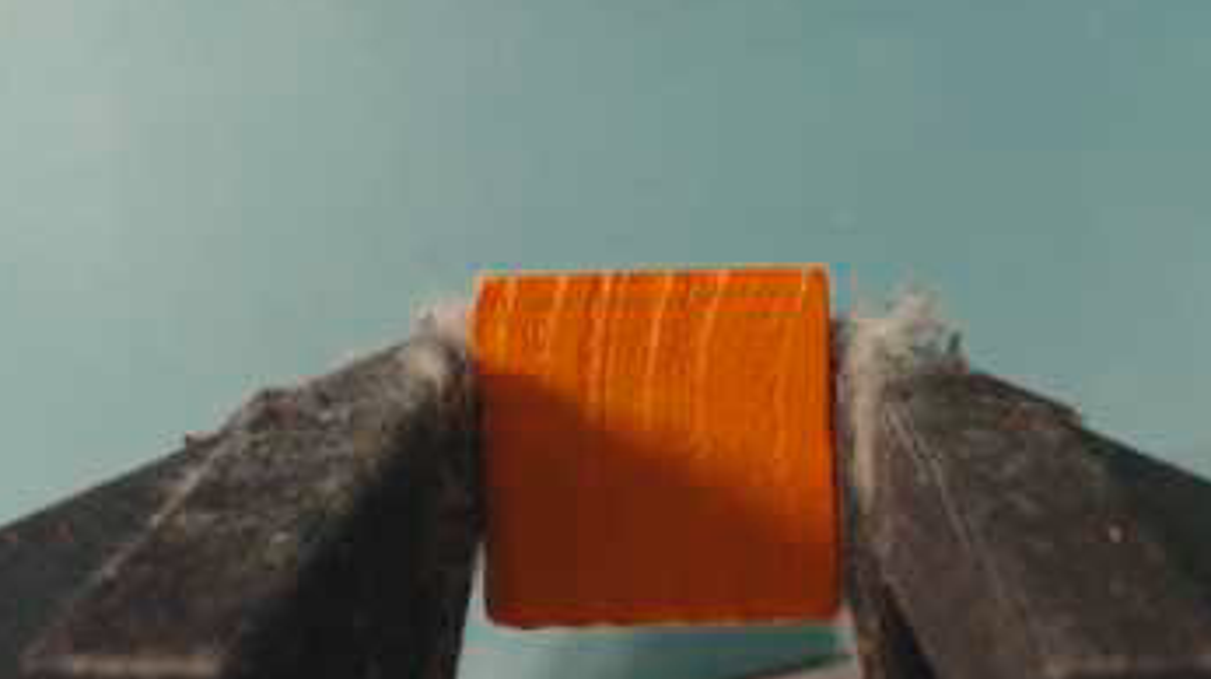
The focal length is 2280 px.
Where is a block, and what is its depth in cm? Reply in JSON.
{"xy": [656, 404], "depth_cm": 15.4}
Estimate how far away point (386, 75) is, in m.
0.33
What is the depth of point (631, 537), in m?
0.15
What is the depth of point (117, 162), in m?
0.34
